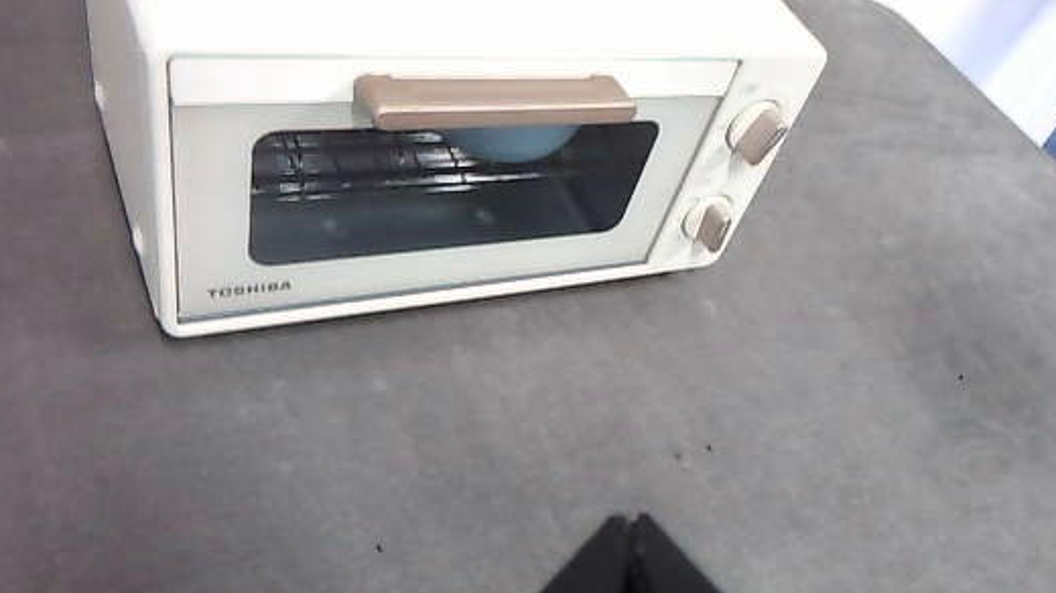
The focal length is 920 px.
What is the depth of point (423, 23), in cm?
40.9
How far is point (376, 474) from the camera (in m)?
0.489
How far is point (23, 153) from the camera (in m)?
0.545
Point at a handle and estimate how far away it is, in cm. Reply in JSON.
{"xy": [403, 104], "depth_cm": 39.2}
